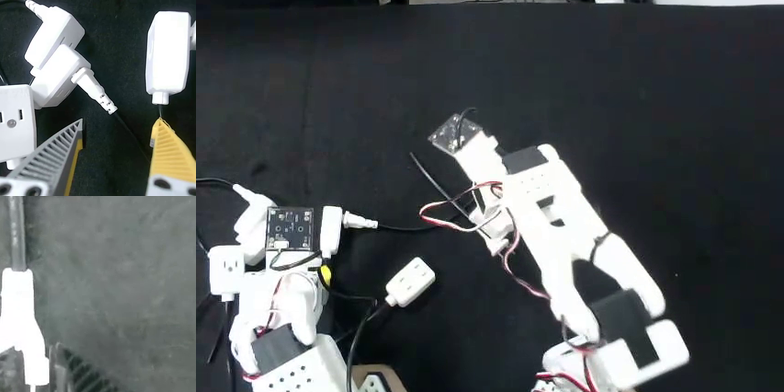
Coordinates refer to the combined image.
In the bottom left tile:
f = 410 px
Camera distance of point (x=39, y=319), in centimeters? Leave out the unit. 14.2
need distance the small white two-prong plug @ (x=15, y=319) to point (x=65, y=223)
Give it in centimeters. Leave out the unit. 3.4
Is the small white two-prong plug @ (x=15, y=319) in excess of 30 cm from the lens? True or false? false
